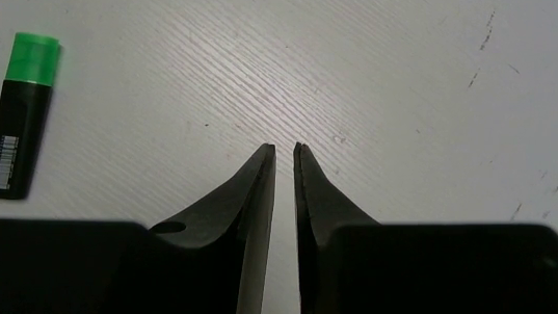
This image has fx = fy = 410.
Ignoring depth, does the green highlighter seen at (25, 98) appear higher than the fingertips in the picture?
Yes.

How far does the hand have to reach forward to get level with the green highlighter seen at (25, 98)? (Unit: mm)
83 mm.

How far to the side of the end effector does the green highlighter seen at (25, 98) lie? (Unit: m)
Left by 0.168 m.

